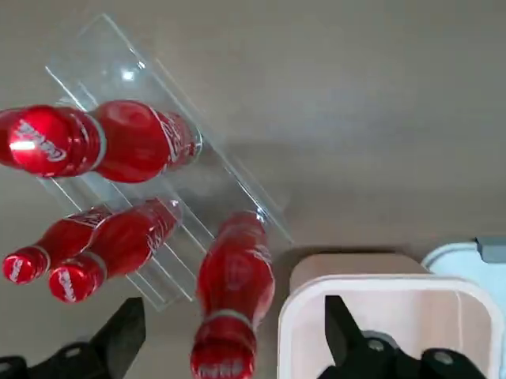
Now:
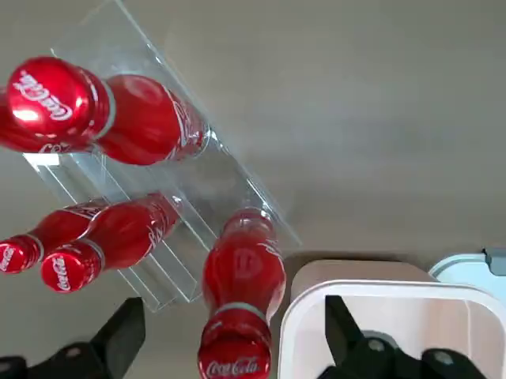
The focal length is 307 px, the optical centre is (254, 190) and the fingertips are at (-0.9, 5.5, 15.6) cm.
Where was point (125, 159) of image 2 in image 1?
[120, 179]
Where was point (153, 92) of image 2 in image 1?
[141, 116]
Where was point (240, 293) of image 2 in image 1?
[229, 300]
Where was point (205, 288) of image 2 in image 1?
[200, 293]
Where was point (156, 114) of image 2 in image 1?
[145, 137]
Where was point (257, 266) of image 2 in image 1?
[246, 272]
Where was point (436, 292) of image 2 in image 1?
[428, 284]
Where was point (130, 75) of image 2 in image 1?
[117, 101]
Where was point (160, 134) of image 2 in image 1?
[150, 154]
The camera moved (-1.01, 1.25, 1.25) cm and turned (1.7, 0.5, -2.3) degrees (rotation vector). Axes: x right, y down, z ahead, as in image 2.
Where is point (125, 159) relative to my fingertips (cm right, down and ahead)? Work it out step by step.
In image 1: (120, 179)
Lens distortion: small
With the camera's turn undone = (120, 179) rotated by (-1.7, -0.5, 2.3) degrees = (117, 183)
Disparity in y = 183 - 159 = 24 px
Pixels from centre = 183 - 190 = -7 px
Depth = (focal length * move down - pixels from centre * move ahead) / disparity = (307 * 1.25 - (-7) * 1.25) / 24 = (383.75 - (-8.75)) / 24 = 392.5 / 24 = 16.4 cm
Right of the camera = (x - centre x) * depth / focal length = (125 - 254) * 16.4 / 307 = -6.9 cm
Down from the camera = (y - centre y) * depth / focal length = (159 - 190) * 16.4 / 307 = -1.7 cm
From the fingertips = (right, down, depth) - fingertips = (-6.9, -1.7, 16.4) - (-0.9, 5.5, 15.6) = (-6.0, -7.2, 0.8) cm
Between the fingers? no
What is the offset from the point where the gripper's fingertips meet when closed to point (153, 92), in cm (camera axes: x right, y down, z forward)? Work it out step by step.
In image 1: (141, 116)
Lens distortion: small
With the camera's turn undone = (141, 116) rotated by (-1.7, -0.5, 2.3) degrees = (142, 121)
Disparity in y = 121 - 92 = 29 px
Pixels from centre = 121 - 190 = -69 px
Depth = (focal length * move down - pixels from centre * move ahead) / disparity = (307 * 1.25 - (-69) * 1.25) / 29 = (383.75 - (-86.25)) / 29 = 470 / 29 = 16.2 cm
Right of the camera = (x - centre x) * depth / focal length = (153 - 254) * 16.2 / 307 = -5.3 cm
Down from the camera = (y - centre y) * depth / focal length = (92 - 190) * 16.2 / 307 = -5.2 cm
From the fingertips = (right, down, depth) - fingertips = (-5.3, -5.2, 16.2) - (-0.9, 5.5, 15.6) = (-4.4, -10.7, 0.6) cm
Between the fingers? no
